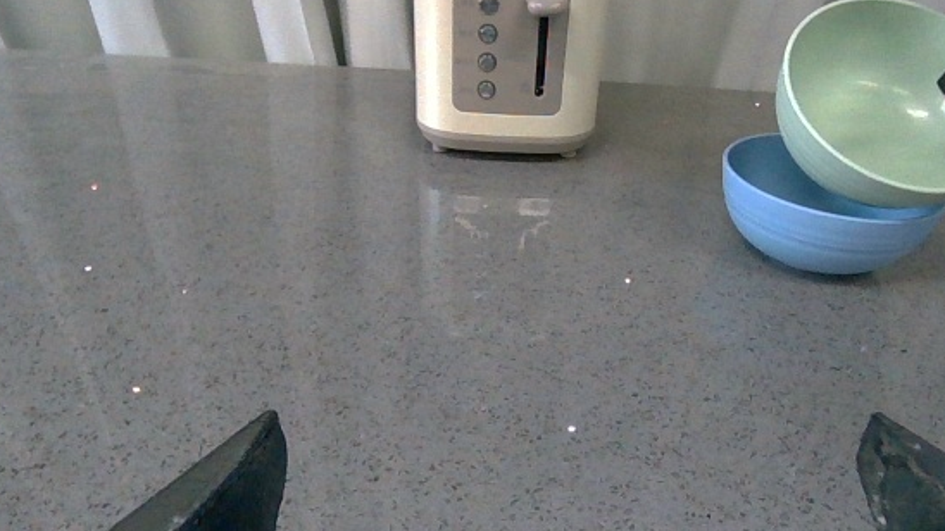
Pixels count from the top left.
With the gripper as reference, the blue bowl near 806,226 sits to the right.
The forward offset of the green bowl near 871,128 from the gripper's fingertips along the gripper's pointing direction is 37 cm.
The left/right gap between the gripper fingers and the green bowl near 871,128 measures 24 cm right.
